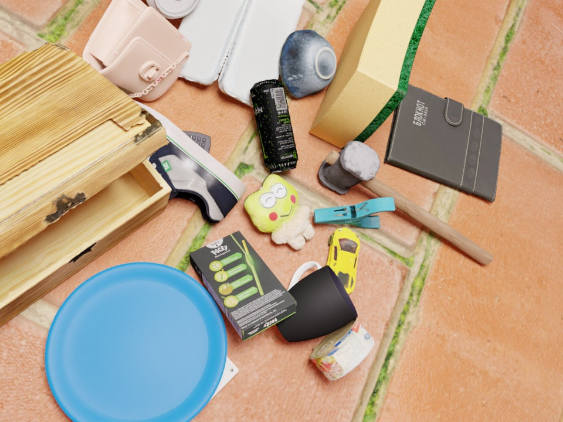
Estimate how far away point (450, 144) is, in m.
0.929
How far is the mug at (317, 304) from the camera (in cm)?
75.8
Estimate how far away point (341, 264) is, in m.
0.802
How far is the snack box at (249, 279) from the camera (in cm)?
72.7
